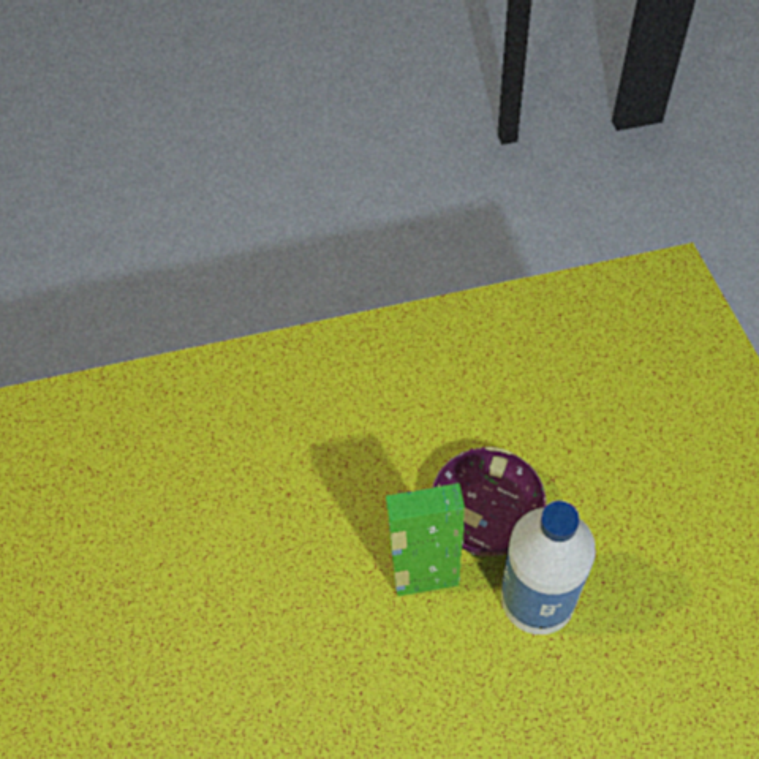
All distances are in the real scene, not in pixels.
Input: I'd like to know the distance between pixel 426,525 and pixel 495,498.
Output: 19.0 centimeters
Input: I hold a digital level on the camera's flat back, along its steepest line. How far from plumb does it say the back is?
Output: 56°
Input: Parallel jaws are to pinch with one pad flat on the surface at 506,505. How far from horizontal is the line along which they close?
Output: 90°
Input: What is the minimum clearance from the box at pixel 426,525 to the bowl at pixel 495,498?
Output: 0.6 centimeters
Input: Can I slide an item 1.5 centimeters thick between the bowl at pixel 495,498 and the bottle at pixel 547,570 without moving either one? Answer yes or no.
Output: No
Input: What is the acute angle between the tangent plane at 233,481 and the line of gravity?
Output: 90°
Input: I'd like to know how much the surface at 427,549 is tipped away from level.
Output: 90°
